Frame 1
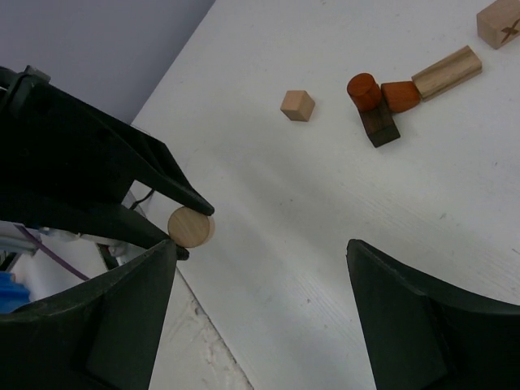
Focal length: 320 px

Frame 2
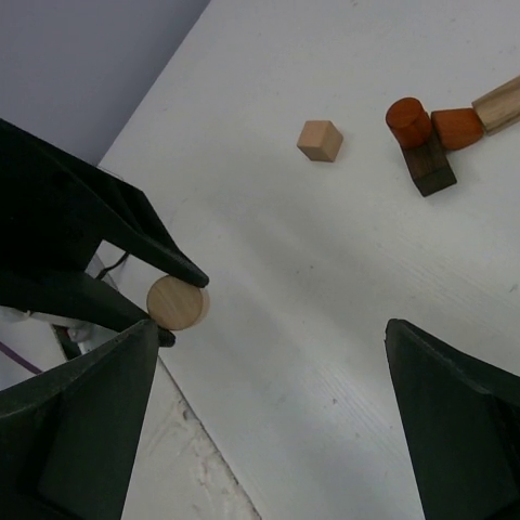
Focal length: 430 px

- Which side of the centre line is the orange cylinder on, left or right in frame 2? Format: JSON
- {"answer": "right"}
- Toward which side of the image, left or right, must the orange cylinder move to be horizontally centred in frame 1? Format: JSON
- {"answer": "left"}
